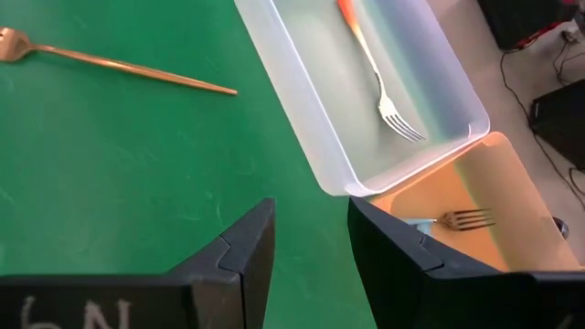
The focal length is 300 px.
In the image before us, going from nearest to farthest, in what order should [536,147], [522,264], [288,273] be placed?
[288,273] < [522,264] < [536,147]

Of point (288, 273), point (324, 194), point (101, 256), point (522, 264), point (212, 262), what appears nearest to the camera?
point (212, 262)

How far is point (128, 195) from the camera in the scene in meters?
0.224

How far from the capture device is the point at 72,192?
0.211 m

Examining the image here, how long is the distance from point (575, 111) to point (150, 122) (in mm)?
2333

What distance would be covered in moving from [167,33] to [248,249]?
0.266 m

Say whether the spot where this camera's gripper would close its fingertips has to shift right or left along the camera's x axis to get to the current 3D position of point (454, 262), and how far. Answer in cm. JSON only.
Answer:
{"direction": "right", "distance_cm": 2.4}

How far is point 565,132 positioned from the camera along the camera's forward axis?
6.027 feet

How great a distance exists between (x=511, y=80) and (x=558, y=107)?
12.82 inches

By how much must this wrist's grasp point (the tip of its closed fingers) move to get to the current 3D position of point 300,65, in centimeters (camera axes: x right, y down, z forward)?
(-0.3, -9.4, 12.0)

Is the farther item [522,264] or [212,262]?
[522,264]

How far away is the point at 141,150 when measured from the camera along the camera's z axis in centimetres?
23.6

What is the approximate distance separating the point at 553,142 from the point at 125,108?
2528 millimetres

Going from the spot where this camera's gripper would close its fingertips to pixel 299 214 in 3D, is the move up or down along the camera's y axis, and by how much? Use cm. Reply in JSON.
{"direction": "down", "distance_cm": 2.7}

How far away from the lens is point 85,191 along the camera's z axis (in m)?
0.214

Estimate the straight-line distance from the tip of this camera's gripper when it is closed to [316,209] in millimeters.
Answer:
171

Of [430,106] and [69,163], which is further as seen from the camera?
[430,106]

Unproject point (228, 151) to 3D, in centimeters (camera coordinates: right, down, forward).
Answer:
(-5.5, -1.1, 26.2)

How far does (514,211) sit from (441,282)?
337mm

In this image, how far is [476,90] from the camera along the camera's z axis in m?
1.863

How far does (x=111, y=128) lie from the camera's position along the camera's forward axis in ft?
0.760

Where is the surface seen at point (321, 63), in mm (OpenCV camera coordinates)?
(34, -110, 327)

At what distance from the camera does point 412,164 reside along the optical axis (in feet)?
0.983

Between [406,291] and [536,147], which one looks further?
[536,147]

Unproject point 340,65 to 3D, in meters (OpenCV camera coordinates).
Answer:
(0.057, -0.111, 0.336)

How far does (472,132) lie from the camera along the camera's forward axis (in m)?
0.311

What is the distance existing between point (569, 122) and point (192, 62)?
2330 mm
